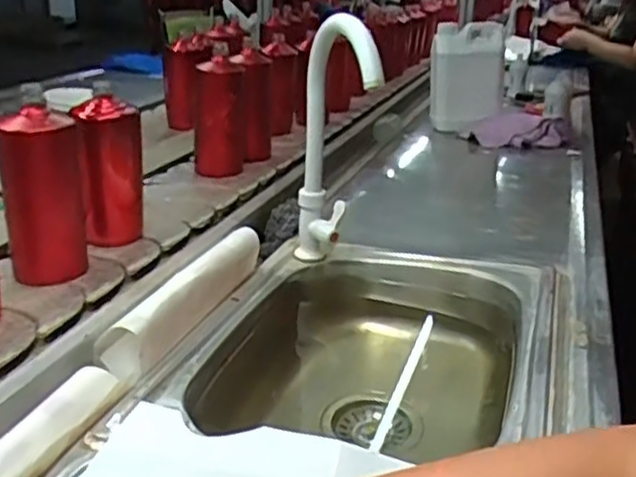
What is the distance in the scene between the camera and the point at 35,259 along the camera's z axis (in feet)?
2.66

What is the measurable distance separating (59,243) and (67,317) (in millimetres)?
123

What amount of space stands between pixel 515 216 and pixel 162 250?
529 millimetres

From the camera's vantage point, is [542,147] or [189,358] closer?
[189,358]

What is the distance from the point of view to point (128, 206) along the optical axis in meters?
0.96

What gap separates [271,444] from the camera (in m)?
0.51

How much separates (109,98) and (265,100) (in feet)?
1.62

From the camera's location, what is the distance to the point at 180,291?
0.75 metres

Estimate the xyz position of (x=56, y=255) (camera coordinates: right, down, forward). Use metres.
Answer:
(-0.294, 0.019, 0.812)

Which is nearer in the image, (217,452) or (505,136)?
(217,452)

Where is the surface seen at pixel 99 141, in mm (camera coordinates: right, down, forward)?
(-270, -121, 895)

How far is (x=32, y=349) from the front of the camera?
0.67 meters

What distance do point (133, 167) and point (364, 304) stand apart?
35.4cm

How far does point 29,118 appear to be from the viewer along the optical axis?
78.9 cm

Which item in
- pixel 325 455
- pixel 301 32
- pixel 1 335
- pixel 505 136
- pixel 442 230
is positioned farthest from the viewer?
pixel 301 32

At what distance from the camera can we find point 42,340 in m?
0.69

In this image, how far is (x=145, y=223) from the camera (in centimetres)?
100.3

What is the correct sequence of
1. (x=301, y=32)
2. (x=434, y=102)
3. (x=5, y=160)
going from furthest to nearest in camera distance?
(x=301, y=32) → (x=434, y=102) → (x=5, y=160)

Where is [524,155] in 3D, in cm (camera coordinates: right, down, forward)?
(42.1, -16.9, 147.2)

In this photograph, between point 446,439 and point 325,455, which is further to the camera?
point 446,439

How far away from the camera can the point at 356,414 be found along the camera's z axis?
0.75 metres

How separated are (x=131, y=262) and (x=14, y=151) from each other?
18.1 cm

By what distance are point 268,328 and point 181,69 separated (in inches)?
32.36
